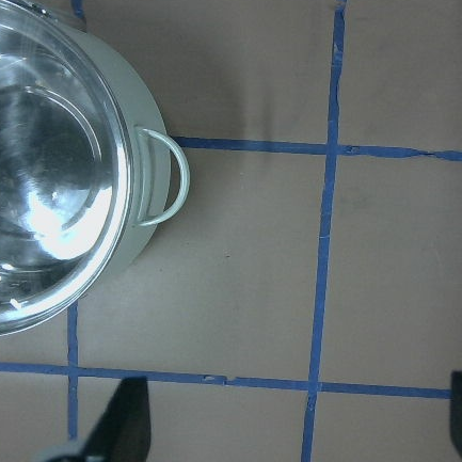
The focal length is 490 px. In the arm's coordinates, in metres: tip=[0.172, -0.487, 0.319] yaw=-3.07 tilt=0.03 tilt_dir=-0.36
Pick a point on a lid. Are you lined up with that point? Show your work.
Lid: at (28, 104)
Going straight down, the gripper lands at: (283, 240)
Gap right in the picture ~ -0.219 m
Gap up in the picture ~ 0.128 m
Picture right, in the arm's axes = (cos(yaw), sin(yaw)) = (cos(-3.07), sin(-3.07)) = (-0.997, -0.072)
Picture up, in the arm's axes = (-sin(yaw), cos(yaw)) = (0.072, -0.997)
Move = gap right * picture right + gap up * picture up = -0.219 * (-0.997, -0.072) + 0.128 * (0.072, -0.997) = (0.228, -0.112) m
New position = tip + move = (0.172, -0.487) + (0.228, -0.112) = (0.400, -0.599) m
Length of the move = sqrt(0.228**2 + (-0.112)**2) = 0.254 m
Lined up (within 0.02 m)? 0.254 >= 0.02, so no
